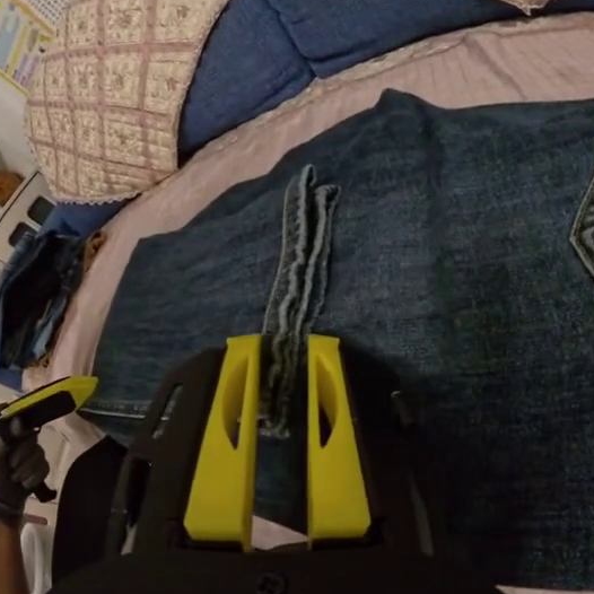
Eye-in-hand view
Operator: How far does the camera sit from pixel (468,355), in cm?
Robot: It's roughly 19cm from the lens.
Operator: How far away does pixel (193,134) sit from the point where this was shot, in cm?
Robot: 89cm or so.
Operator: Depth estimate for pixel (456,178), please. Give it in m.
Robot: Somewhere near 0.27m.
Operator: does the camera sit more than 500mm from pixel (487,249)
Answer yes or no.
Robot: No
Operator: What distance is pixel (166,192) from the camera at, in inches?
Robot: About 35in from the camera.
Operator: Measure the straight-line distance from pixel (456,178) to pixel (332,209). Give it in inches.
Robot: Roughly 5in.
